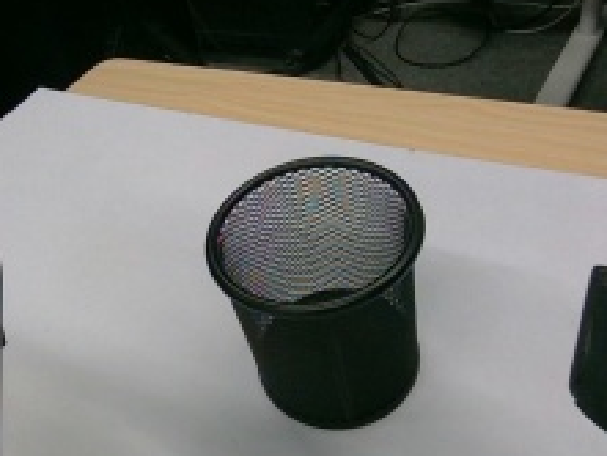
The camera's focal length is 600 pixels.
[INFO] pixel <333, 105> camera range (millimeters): 520
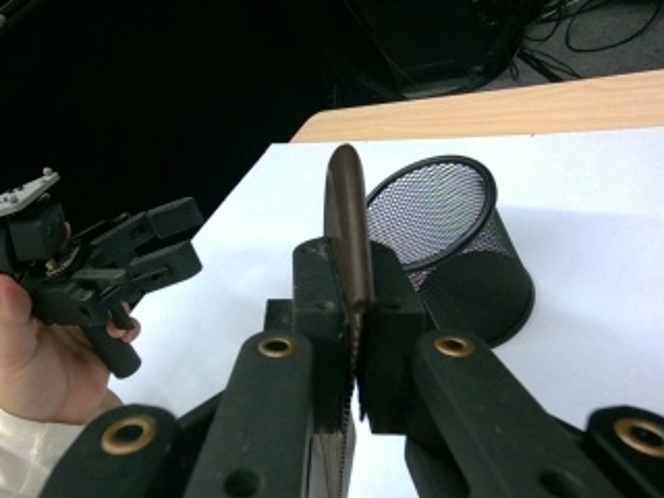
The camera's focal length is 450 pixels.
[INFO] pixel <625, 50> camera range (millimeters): 1386
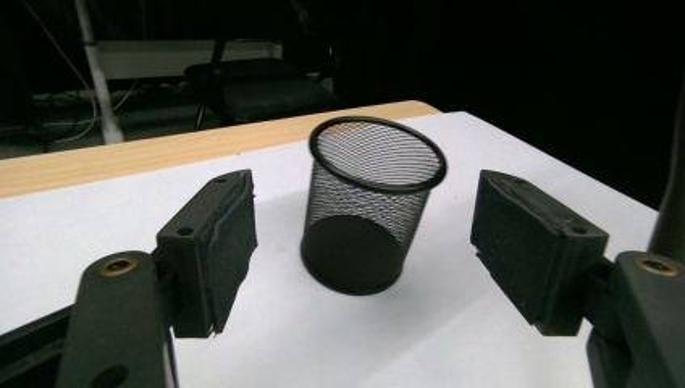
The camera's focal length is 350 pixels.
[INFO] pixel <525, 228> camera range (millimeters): 84
